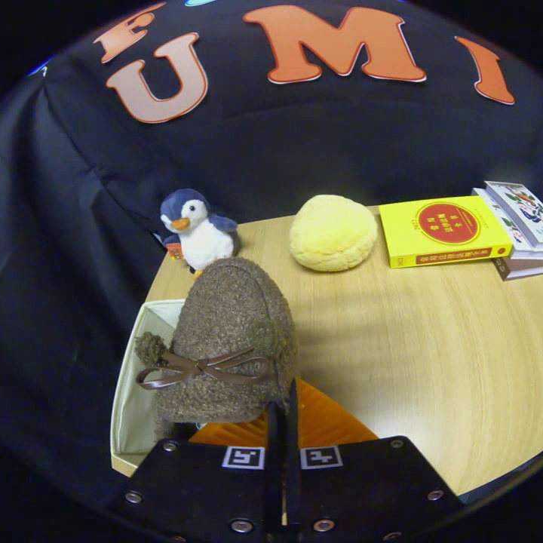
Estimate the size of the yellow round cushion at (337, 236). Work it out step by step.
Physical size: about 15.2 cm
Endpoints: (294, 219), (371, 250)
Apparent size = sqrt((371 - 294)^2 + (250 - 219)^2) = 83 px
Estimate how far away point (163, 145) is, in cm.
54.9
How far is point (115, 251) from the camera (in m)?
0.736
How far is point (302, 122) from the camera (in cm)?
45.8
